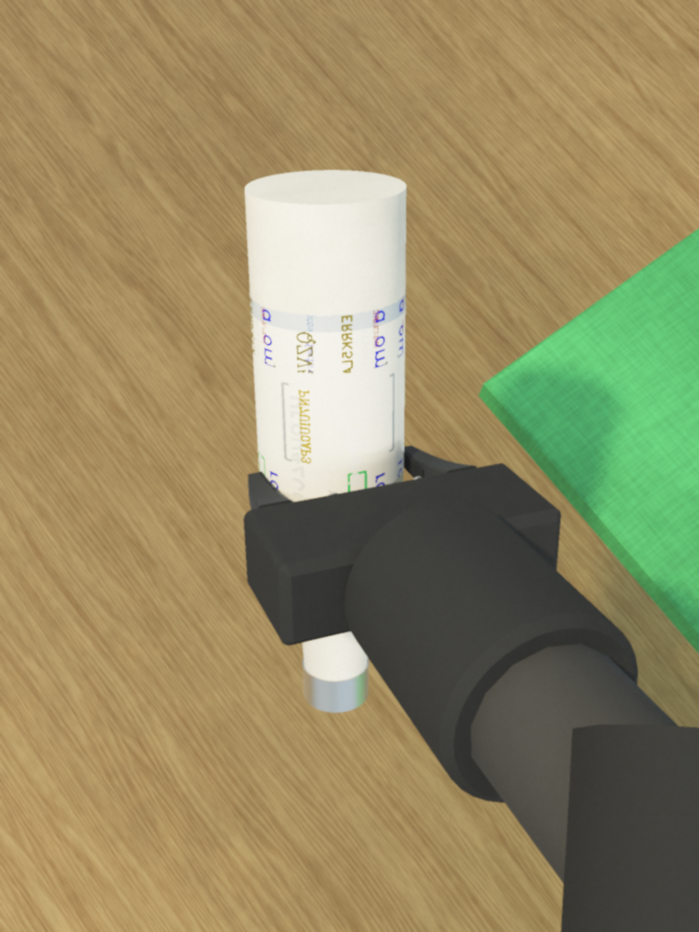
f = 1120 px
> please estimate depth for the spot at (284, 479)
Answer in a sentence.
Relative to the camera, the spot at (284, 479) sits at a depth of 17.4in.
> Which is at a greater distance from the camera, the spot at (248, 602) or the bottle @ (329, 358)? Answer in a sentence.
Between the spot at (248, 602) and the bottle @ (329, 358), the object deeper in the scene is the spot at (248, 602).
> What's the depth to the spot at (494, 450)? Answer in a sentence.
The spot at (494, 450) is at a depth of 71.5in.
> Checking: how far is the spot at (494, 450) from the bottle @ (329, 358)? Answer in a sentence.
The spot at (494, 450) and the bottle @ (329, 358) are 56.0in apart.
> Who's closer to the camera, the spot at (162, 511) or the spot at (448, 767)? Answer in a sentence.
Comparing the spot at (162, 511) and the spot at (448, 767), the smaller distance from the camera belongs to the spot at (448, 767).
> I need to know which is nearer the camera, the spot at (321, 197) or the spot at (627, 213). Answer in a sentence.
Between the spot at (321, 197) and the spot at (627, 213), the one more in the foreground is the spot at (321, 197).
